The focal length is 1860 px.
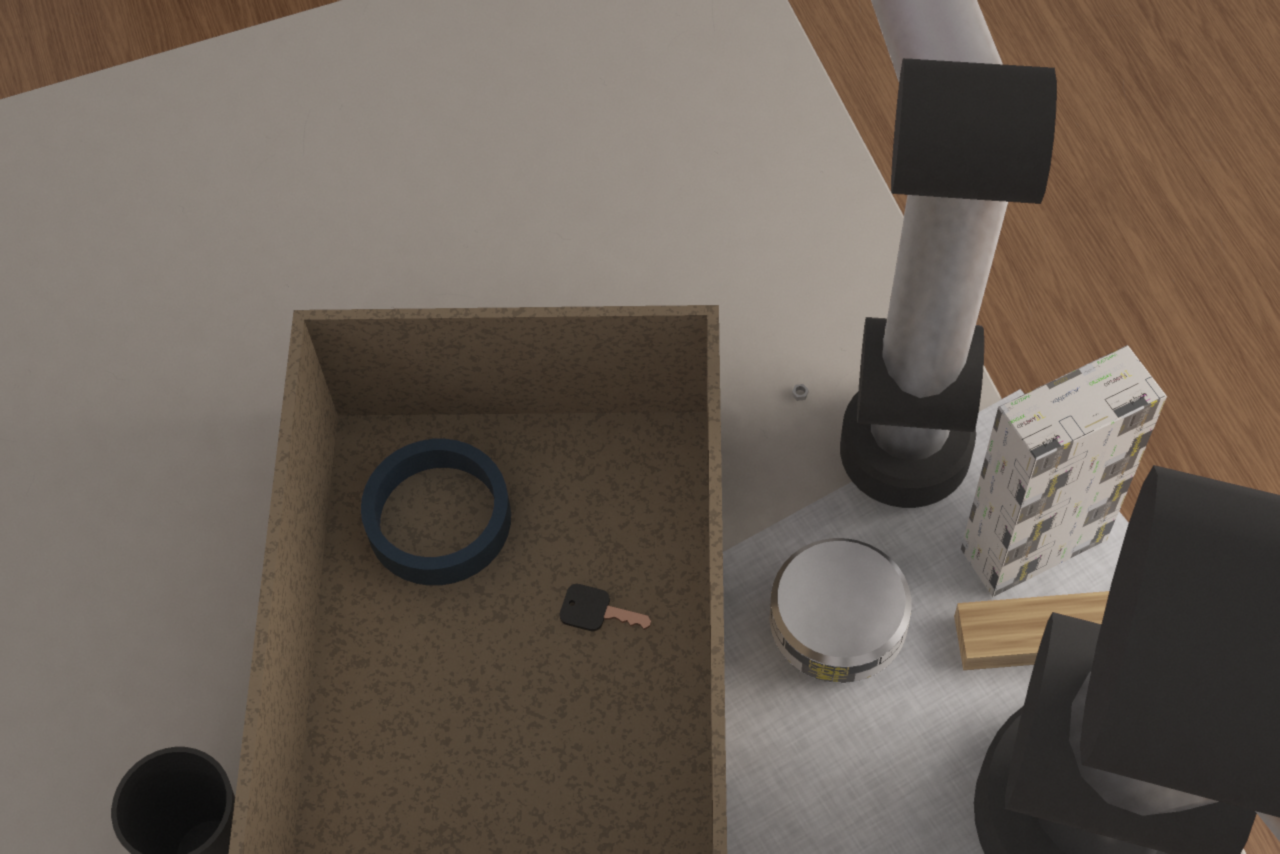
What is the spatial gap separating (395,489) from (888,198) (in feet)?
1.326

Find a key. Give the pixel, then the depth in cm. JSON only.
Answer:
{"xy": [595, 609], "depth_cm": 115.9}

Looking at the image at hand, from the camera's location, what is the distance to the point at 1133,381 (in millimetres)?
1026

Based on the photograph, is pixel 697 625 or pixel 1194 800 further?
pixel 697 625

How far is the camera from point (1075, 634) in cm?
95.9

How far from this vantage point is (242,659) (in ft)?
3.799

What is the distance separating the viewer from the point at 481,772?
1113mm

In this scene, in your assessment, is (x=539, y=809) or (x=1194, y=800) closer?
(x=1194, y=800)

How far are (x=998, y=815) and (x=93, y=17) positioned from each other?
1.909 metres

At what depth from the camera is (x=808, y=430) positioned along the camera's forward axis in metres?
1.225

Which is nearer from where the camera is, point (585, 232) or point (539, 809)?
point (539, 809)

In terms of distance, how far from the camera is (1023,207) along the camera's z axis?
231.7cm

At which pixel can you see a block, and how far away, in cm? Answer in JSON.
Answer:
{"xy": [1016, 626], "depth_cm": 112.9}

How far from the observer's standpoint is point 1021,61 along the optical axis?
243.2cm

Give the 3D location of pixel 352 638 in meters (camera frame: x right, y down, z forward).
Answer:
(-0.179, 0.131, 1.158)

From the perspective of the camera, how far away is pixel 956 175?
863mm

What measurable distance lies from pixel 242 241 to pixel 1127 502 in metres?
1.170

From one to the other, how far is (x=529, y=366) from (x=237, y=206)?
289mm

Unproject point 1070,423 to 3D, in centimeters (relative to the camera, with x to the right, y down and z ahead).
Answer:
(23.4, -0.2, 101.4)
